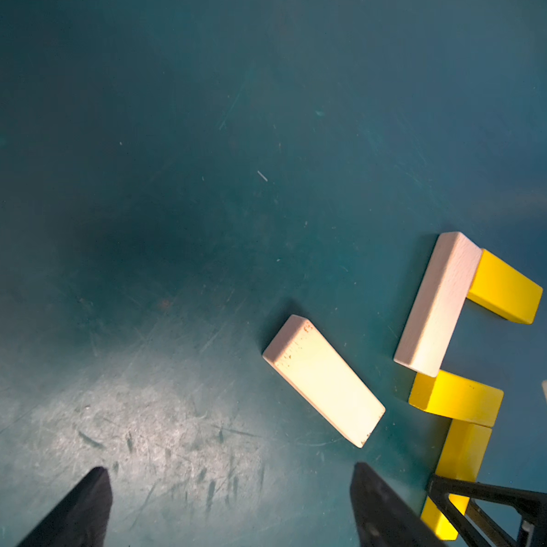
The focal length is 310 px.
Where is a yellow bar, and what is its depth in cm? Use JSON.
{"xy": [503, 290], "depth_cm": 22.2}
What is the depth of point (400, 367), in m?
0.211
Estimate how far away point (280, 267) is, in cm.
16.4
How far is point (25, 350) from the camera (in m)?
0.124
